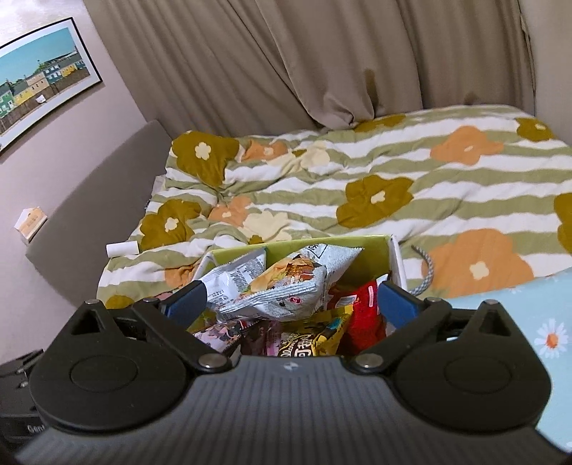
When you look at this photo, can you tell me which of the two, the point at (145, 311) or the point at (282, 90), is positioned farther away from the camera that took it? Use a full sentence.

Of the pair the point at (145, 311) and the point at (282, 90), the one farther out is the point at (282, 90).

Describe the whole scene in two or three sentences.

A dark gripper reaches over a bed towards an open box filled with shiny, colourful packets. The bedding has green and white stripes with large orange and mustard flowers, and a light blue cloth with daisies lies at the right. Behind the bed are a grey headboard, taupe curtains and a framed picture on the wall.

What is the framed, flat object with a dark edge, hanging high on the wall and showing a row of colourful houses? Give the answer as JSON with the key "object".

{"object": "framed picture"}

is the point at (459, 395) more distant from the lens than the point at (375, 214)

nope

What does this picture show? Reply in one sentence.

It shows a robot-style gripper in front of a box of shiny packets on a bed with flowery, striped bedding.

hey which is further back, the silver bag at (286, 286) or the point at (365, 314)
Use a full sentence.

Between the silver bag at (286, 286) and the point at (365, 314), the object deeper in the scene is the point at (365, 314).

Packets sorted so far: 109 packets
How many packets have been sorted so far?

So far, 109 packets have been sorted.

